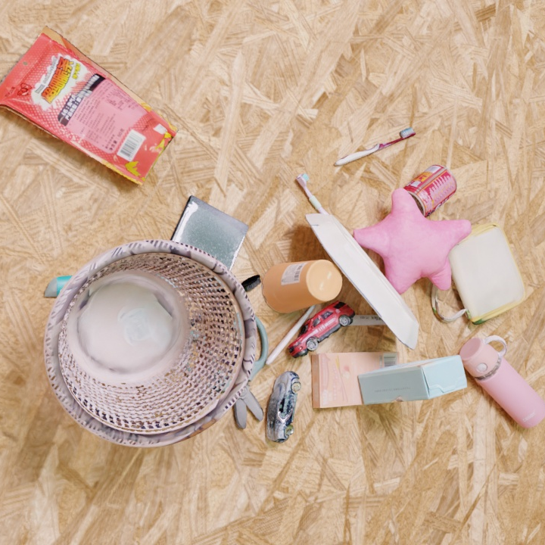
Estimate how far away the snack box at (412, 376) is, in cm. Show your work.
Edges: (360, 391), (465, 373)
Physical span ~ 16.0 cm
Span in the image = sqrt((465 - 360)**2 + (391 - 373)**2) = 107 px
Focal length ~ 690 px
Depth = focal length * physical span / span in the image = 690 * 16.0 / 107 = 103.2 cm
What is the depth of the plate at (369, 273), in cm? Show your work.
Edges: (311, 213), (418, 341)
Physical span ~ 25.7 cm
Span in the image = sqrt((418 - 311)**2 + (341 - 213)**2) = 167 px
Depth = focal length * physical span / span in the image = 690 * 25.7 / 167 = 106.2 cm
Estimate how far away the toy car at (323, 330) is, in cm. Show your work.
Edges: (288, 351), (350, 306)
Physical span ~ 11.7 cm
Span in the image = sqrt((350 - 288)**2 + (351 - 306)**2) = 77 px
Depth = focal length * physical span / span in the image = 690 * 11.7 / 77 = 104.8 cm
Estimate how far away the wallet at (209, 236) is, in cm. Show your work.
Edges: (180, 217), (241, 247)
Physical span ~ 9.7 cm
Span in the image = sqrt((241 - 180)**2 + (247 - 217)**2) = 68 px
Depth = focal length * physical span / span in the image = 690 * 9.7 / 68 = 98.4 cm
